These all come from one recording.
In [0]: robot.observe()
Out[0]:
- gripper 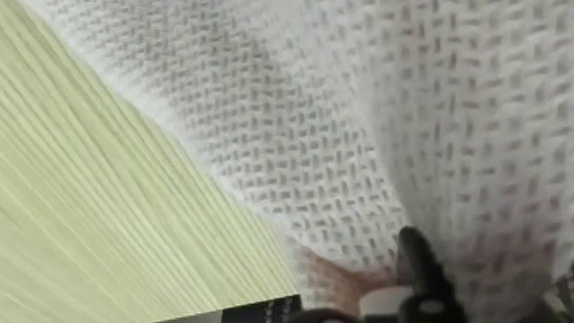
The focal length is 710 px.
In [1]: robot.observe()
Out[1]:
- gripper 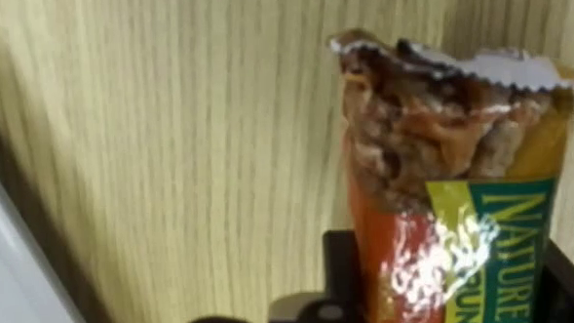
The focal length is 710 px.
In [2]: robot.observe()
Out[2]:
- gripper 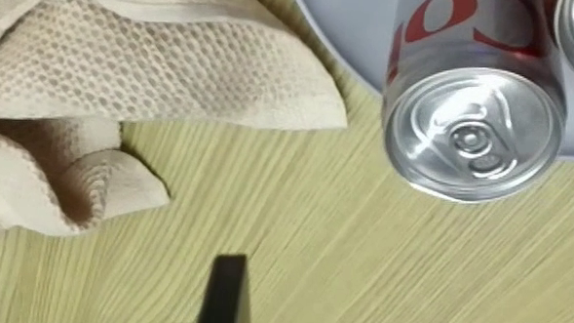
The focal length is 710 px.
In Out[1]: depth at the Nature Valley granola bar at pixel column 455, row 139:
12.8 centimetres
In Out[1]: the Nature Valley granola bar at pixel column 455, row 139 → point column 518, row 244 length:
2.6 centimetres
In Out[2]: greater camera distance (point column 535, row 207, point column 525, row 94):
point column 535, row 207
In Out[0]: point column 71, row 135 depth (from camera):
43.1 centimetres
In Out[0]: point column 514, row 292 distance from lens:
13.1 centimetres
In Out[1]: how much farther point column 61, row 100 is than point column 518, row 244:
6.2 centimetres
